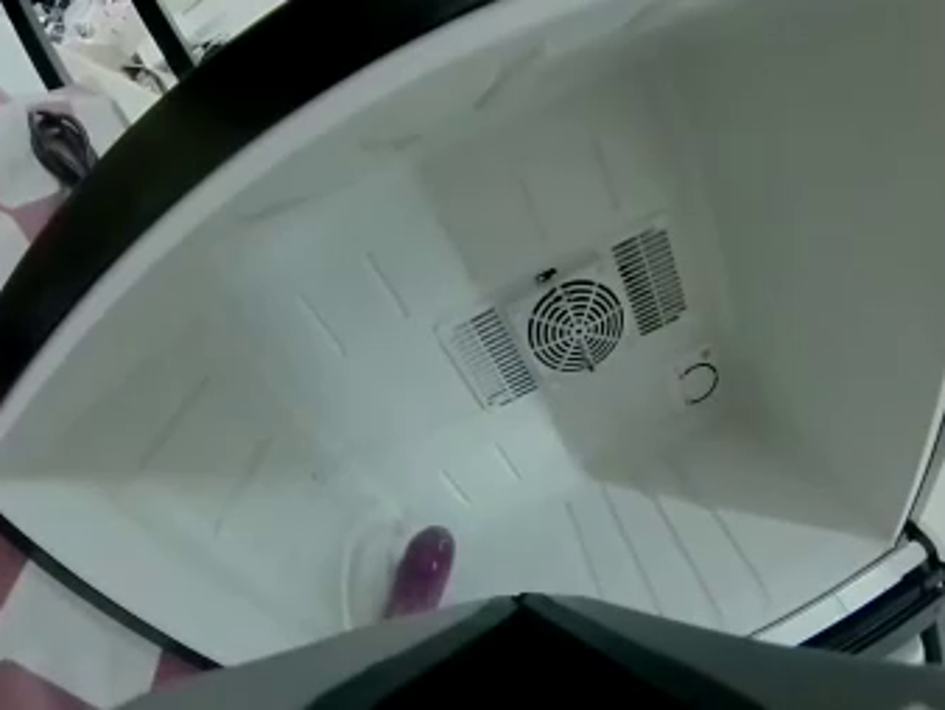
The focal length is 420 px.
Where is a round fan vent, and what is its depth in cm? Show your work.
Position in the image: (574, 328)
Endpoints: (540, 361), (611, 290)
Span in pixels = √((611 - 540)² + (361 - 290)²) = 100 px
Actual span ≈ 8.7 cm
Distance = focal length · actual span / span in pixels = 420 · 8.7 / 100 = 36.5 cm
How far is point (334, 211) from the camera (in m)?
0.28
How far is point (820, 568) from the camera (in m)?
0.28
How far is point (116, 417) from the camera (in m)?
0.19
